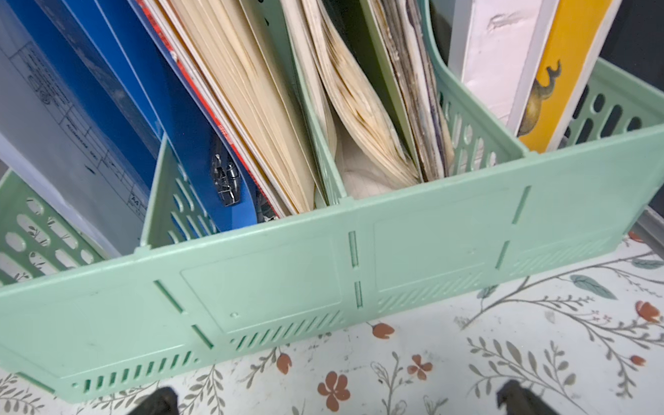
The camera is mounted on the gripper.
<question>Which sits in front relative to the camera, the surface at 296,347 or the surface at 29,289?</question>
<answer>surface at 29,289</answer>
<question>Which sits in front relative to the camera, the surface at 358,305 or the surface at 177,63?</question>
<answer>surface at 177,63</answer>
<question>Which sits in front relative to the camera, the surface at 215,266 or the surface at 139,391?</question>
<answer>surface at 215,266</answer>
<question>Using depth, how far is the surface at 29,289 from the surface at 358,305 (centimeters)? Just the number.</question>
<answer>14.3</answer>
<question>Tell me the distance from the viewpoint to the surface at 374,52. Measure in centimeters. Just the number.</question>
<answer>17.8</answer>
<question>Estimate the true distance between the surface at 215,266 and the surface at 374,52. Measure in centimeters. Just the number.</question>
<answer>12.7</answer>
